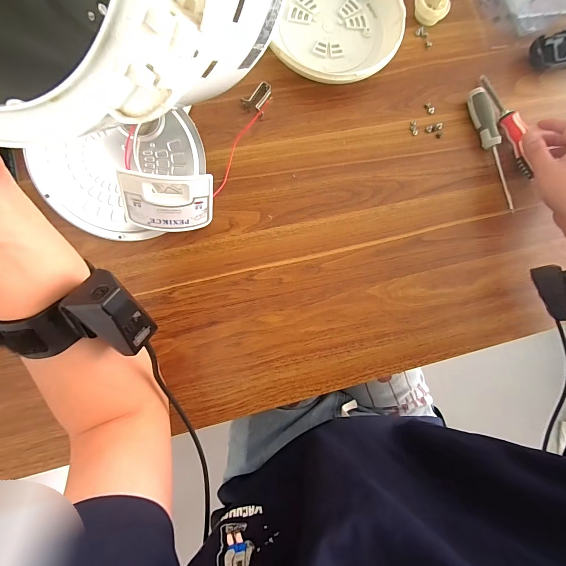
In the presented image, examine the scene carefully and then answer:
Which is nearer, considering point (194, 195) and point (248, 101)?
point (194, 195)

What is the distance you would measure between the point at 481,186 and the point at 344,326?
297mm

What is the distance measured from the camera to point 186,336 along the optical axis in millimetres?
382

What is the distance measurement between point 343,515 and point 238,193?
0.351 meters

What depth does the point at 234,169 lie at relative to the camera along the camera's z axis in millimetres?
397

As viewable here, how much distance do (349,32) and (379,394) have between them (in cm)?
55.9

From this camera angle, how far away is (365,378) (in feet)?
1.278

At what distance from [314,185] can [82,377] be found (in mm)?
330

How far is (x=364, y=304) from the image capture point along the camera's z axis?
0.395 metres

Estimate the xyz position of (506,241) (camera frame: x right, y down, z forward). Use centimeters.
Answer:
(33.5, -6.2, 42.3)

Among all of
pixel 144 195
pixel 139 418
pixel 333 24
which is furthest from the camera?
pixel 333 24

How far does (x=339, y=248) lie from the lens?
0.398m

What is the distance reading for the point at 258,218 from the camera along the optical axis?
395 mm

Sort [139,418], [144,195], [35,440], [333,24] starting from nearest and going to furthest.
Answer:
[139,418], [144,195], [35,440], [333,24]

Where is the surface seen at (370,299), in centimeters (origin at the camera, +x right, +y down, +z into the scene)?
(11.9, 2.2, 39.5)

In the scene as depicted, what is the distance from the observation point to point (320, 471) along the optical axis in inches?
11.02

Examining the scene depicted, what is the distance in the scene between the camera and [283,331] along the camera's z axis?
386mm

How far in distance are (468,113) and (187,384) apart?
1.828ft

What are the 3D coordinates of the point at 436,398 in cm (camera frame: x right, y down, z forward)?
(34.7, 25.9, 66.6)

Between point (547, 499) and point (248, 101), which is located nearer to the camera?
point (547, 499)

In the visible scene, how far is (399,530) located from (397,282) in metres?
0.269

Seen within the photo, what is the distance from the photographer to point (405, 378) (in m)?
0.482

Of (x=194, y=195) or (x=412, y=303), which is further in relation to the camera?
(x=412, y=303)
